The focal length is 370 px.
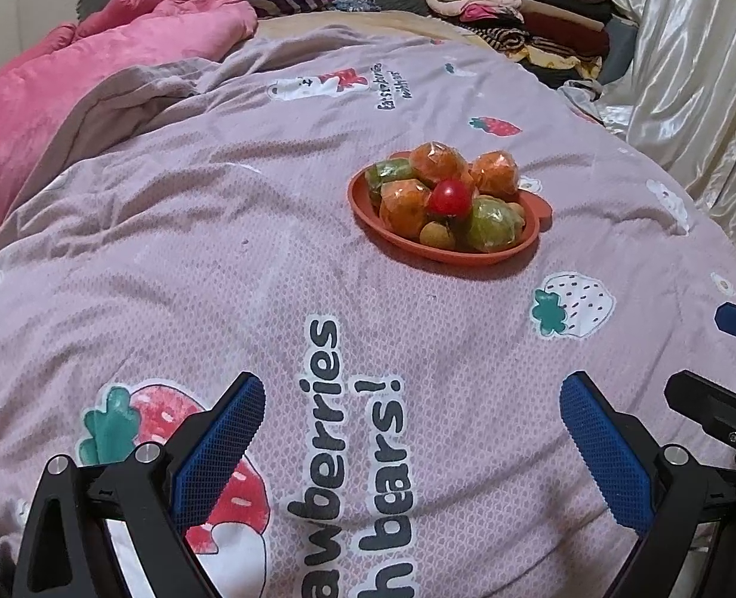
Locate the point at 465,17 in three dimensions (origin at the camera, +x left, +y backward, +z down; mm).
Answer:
(-398, -1236, -1252)

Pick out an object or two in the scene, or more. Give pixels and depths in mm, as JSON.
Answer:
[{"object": "orange plate", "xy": [378, 231], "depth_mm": 250}]

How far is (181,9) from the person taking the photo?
37.15 inches

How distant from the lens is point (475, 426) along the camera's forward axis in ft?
0.59

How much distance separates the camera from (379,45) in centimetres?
67.4

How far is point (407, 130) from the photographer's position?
378 mm

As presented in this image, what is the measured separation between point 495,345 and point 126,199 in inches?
12.11

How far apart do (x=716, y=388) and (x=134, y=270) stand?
0.32 metres

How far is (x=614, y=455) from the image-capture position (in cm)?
6.8

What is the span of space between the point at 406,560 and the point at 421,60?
78.3 centimetres

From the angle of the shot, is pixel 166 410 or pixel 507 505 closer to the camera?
pixel 507 505

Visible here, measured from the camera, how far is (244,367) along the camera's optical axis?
0.618 feet

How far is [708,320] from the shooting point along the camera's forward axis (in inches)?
8.84

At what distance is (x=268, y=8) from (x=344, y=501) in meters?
1.71

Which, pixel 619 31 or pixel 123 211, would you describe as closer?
pixel 123 211

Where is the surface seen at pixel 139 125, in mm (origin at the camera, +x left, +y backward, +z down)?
(297, -362, -210)

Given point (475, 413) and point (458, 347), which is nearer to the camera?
point (475, 413)

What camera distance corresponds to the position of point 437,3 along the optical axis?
4.570 ft
